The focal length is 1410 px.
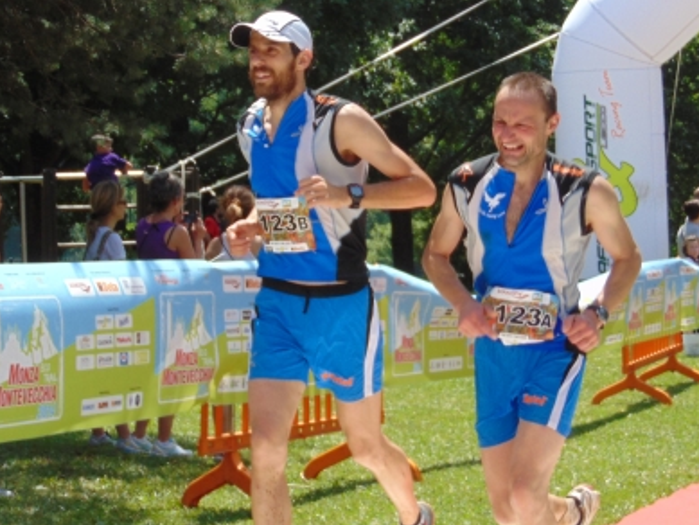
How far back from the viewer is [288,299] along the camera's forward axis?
5488 mm

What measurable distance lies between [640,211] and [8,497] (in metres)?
9.20

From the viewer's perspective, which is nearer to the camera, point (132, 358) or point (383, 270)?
point (132, 358)

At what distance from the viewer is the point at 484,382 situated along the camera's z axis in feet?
17.1

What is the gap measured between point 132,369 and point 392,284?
2.56 meters

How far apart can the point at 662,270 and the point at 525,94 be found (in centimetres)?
977

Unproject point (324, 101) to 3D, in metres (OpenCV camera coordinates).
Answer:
(-0.10, -0.63, 5.51)

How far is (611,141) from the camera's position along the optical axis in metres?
15.6

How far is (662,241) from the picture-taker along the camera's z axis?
53.3ft

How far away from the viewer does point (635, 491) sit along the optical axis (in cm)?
888

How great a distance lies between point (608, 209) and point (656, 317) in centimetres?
948

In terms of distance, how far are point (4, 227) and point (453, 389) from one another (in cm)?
971

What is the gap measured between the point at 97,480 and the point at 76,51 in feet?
15.9

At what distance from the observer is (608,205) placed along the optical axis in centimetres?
501

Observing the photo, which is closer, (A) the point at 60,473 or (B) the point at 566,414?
(B) the point at 566,414

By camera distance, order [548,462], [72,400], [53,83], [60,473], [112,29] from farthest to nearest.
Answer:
1. [53,83]
2. [112,29]
3. [60,473]
4. [72,400]
5. [548,462]

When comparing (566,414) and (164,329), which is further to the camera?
(164,329)

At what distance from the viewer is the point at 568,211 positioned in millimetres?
5006

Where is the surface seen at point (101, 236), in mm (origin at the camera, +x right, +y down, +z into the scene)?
(-1808, -190, 10251)

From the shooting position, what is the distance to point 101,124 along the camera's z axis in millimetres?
14135

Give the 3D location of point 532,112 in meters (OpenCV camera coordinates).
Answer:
(0.65, -0.53, 4.98)

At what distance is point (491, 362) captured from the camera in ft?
17.0

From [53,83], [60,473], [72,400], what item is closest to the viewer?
[72,400]
